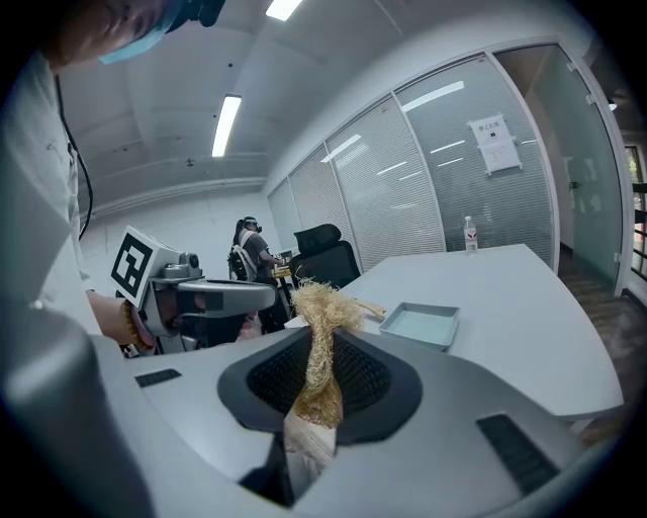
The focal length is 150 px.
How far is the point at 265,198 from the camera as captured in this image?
300.6cm

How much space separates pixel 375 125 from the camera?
1179 millimetres

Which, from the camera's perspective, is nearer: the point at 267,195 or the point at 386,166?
the point at 386,166

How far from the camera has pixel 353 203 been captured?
164.4 cm

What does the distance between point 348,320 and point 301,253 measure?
2.276 ft

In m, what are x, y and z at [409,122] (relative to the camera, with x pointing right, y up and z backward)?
(0.724, 1.152, -0.973)

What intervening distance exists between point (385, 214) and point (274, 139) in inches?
90.01

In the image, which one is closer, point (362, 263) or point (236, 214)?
point (362, 263)

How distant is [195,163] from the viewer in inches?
71.14

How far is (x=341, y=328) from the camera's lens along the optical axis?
10.2 centimetres

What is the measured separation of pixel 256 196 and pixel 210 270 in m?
1.710

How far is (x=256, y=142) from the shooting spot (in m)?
2.084

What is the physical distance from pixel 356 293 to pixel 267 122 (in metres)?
2.615

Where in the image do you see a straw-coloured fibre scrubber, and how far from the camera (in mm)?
(321, 300), 113 mm

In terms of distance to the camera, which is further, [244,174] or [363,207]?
[244,174]

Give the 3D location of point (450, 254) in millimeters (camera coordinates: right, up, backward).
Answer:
(693, 9, -718)

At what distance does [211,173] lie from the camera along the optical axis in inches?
86.07

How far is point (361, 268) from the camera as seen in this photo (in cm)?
181.7
